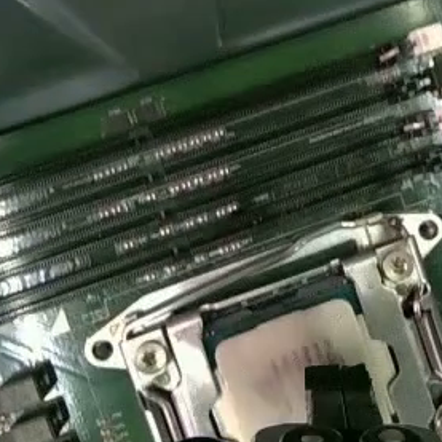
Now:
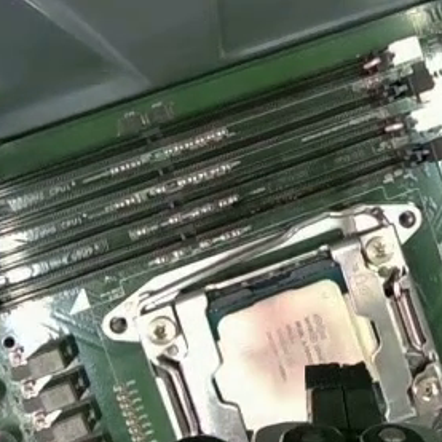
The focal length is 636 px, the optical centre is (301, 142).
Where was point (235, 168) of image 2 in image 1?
[235, 172]
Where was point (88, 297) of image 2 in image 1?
[68, 319]
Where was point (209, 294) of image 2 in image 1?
[205, 315]
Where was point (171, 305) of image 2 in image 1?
[162, 328]
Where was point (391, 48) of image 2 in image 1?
[411, 37]
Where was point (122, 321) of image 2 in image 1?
[106, 346]
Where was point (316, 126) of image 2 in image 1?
[326, 125]
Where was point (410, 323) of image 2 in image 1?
[433, 347]
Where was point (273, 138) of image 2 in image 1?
[278, 138]
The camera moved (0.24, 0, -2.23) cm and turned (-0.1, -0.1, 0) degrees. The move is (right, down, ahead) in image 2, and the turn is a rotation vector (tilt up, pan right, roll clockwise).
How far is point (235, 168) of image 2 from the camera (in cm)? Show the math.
Same point in image 1: (235, 172)
Lens distortion: small
With the camera's turn undone = (235, 172) rotated by (0.1, 0.1, 0) degrees = (236, 171)
Parallax in y = 171 - 168 = 3 px, too small to triangulate
Depth ≈ 19.4 cm
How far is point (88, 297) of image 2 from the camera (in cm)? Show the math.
Same point in image 1: (68, 319)
Lens distortion: small
With the camera's turn undone = (68, 319) rotated by (0.1, 0.1, 0) degrees = (69, 318)
Parallax in y = 318 - 297 = 21 px
Pixels from centre = 318 - 142 = 176 px
Depth = (focal length × move down - pixels from centre × move ahead) / parallax = (636 × 0 - 176 × (-2.23)) / 21 = (0 - (-392.48)) / 21 = 392.48 / 21 = 18.7 cm
